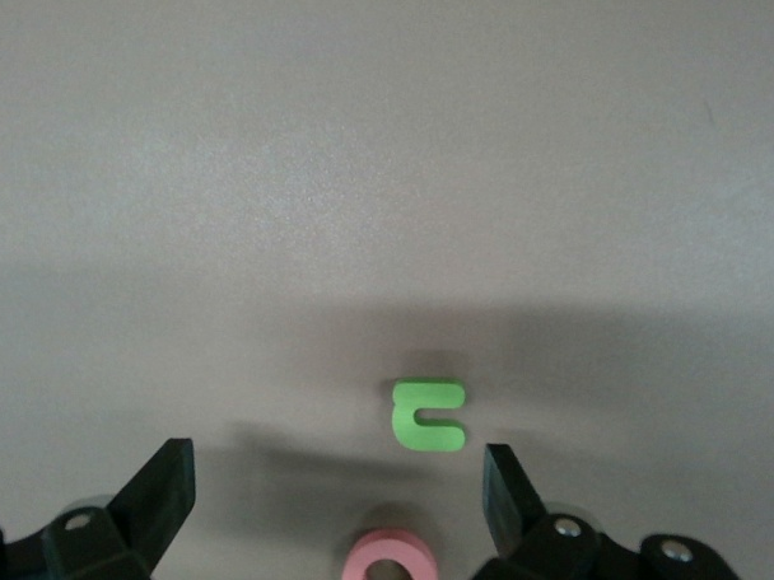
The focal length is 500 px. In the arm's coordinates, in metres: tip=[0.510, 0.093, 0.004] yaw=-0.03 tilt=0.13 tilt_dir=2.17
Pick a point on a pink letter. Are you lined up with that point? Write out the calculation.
Pink letter: pixel (392, 556)
Spot straight below the gripper: (344, 455)
Offset right in the image ≈ 0.017 m
Offset up in the image ≈ -0.033 m
Image right, in the arm's axes = (cos(yaw), sin(yaw)) = (cos(-0.03), sin(-0.03)) = (1.000, -0.030)
Image up, in the arm's axes = (-sin(yaw), cos(yaw)) = (0.030, 1.000)
Move = offset right × image right + offset up × image up = 0.017 × (1.000, -0.030) + (-0.033) × (0.030, 1.000) = (0.016, -0.034) m
New position = tip + move = (0.510, 0.093) + (0.016, -0.034) = (0.526, 0.059) m
Distance to move = √(0.016² + (-0.034)²) = 0.038 m
Lined up (within 0.02 m)? 0.038 ≥ 0.02, so no
